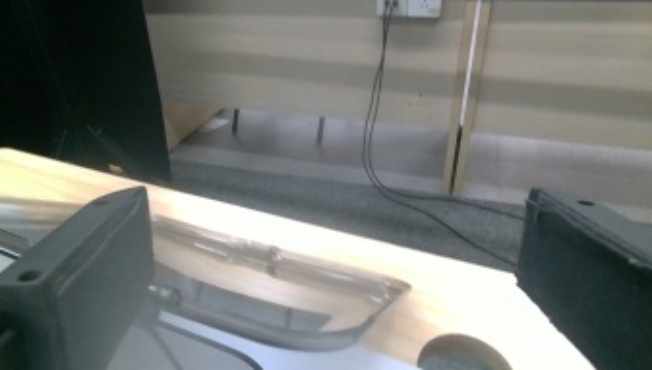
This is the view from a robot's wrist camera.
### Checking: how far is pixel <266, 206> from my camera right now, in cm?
I'd say 147.2 cm.

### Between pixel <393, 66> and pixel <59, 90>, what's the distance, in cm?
It comes to 102.3 cm.

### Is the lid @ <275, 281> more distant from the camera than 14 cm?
yes

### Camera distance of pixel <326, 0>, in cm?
I'd say 120.8 cm.

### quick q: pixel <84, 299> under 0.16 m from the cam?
yes

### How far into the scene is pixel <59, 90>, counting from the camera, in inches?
48.3 in or so.

